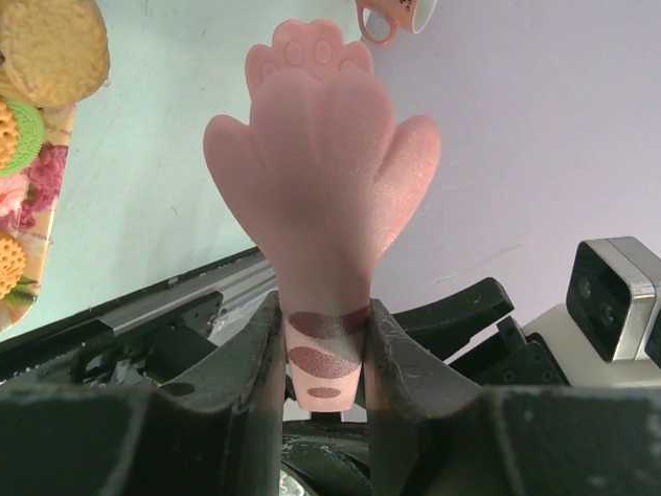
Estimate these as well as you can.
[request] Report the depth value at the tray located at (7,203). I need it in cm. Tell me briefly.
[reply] 25.3 cm from the camera.
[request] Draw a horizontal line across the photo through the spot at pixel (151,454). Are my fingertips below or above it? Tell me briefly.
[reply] The fingertips appear above the spot at pixel (151,454) in the photo.
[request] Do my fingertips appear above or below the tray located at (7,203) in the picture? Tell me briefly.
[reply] The fingertips appear below the tray located at (7,203) in the picture.
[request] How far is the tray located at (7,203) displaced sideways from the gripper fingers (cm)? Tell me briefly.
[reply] For the tray located at (7,203): 18.3 cm left.
